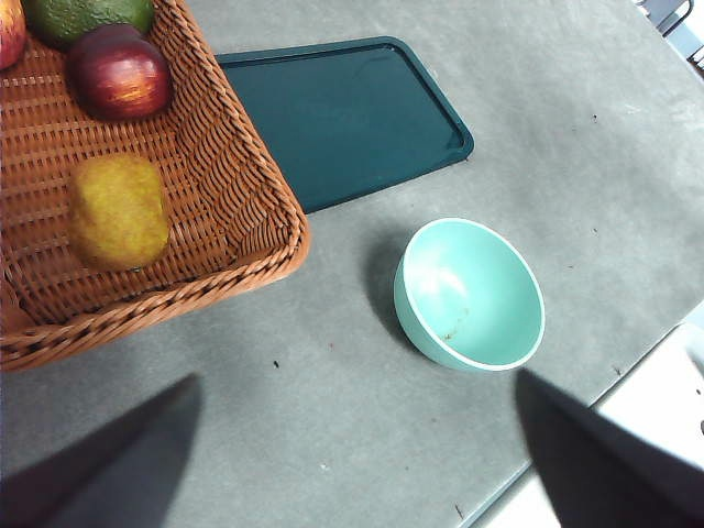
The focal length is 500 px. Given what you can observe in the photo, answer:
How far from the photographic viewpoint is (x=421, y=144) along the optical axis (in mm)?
492

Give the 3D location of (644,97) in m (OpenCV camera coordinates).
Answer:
(0.423, -0.250, 0.749)

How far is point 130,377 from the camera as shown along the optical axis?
29.7 cm

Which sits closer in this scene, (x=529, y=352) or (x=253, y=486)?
(x=253, y=486)

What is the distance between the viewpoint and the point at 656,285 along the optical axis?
21.53 inches

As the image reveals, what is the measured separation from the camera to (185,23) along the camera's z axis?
358 millimetres

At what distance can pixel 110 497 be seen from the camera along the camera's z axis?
8.5 cm

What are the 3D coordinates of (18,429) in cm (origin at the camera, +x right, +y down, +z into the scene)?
(-18.1, 8.7, 26.4)

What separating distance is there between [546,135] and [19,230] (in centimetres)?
53.4

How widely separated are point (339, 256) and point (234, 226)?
89 millimetres

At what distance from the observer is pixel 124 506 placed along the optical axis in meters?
0.090

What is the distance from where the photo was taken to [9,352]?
0.228m

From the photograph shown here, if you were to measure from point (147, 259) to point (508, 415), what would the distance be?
28.9 cm

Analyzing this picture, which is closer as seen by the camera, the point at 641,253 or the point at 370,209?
the point at 370,209

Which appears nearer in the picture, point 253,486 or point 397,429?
point 253,486

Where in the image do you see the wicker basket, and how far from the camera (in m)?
(237,186), 0.341 m

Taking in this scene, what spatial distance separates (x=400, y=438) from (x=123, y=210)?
231 mm

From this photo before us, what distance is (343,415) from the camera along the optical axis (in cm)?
33.9
